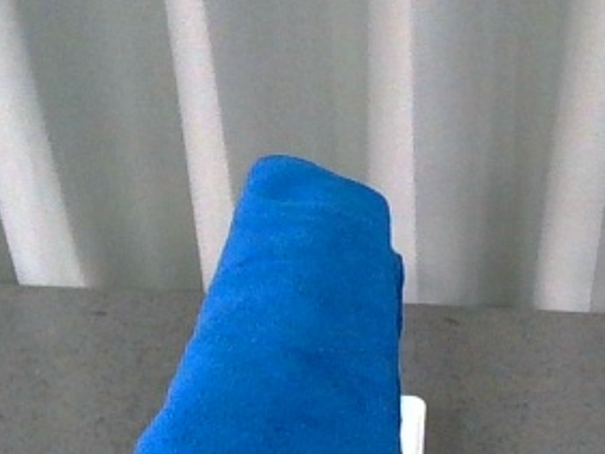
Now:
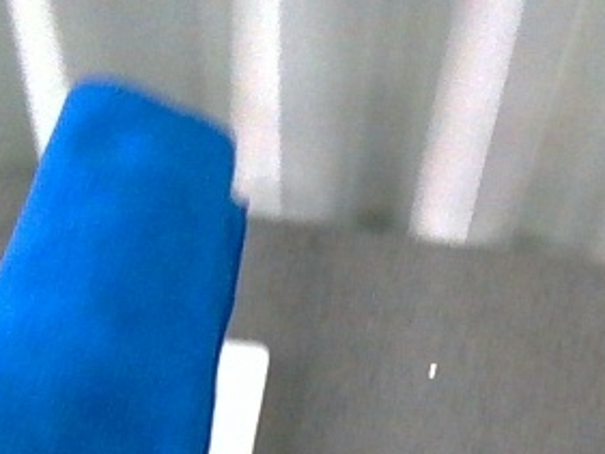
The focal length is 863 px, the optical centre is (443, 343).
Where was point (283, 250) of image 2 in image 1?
[424, 324]
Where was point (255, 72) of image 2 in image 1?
[395, 160]
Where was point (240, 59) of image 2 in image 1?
[382, 151]
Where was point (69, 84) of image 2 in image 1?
[237, 191]
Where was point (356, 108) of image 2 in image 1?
[483, 188]
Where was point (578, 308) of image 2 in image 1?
out of view
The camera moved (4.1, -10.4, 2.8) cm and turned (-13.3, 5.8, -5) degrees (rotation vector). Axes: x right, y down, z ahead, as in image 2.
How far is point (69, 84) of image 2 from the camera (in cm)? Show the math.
In image 1: (237, 191)
Lens distortion: small
With the camera's turn undone = (237, 191) rotated by (13.3, -5.8, 5) degrees = (147, -61)
Shift in y = -61 - 84 = -145 px
Pixels from centre = -61 - 343 = -404 px
Depth = (focal length * move down - pixels from centre * move ahead) / shift = (863 * (-10.4) - (-404) * 2.8) / (-145) = (-8975.2 - (-1131.2)) / (-145) = -7844 / (-145) = 54.1 cm
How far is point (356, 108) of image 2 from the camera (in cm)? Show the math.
In image 1: (483, 188)
Lens distortion: small
With the camera's turn undone = (483, 188) rotated by (13.3, -5.8, 5) degrees = (419, -31)
Shift in y = -31 - 108 = -139 px
Pixels from centre = -31 - 343 = -374 px
Depth = (focal length * move down - pixels from centre * move ahead) / shift = (863 * (-10.4) - (-374) * 2.8) / (-139) = (-8975.2 - (-1047.2)) / (-139) = -7928 / (-139) = 57.0 cm
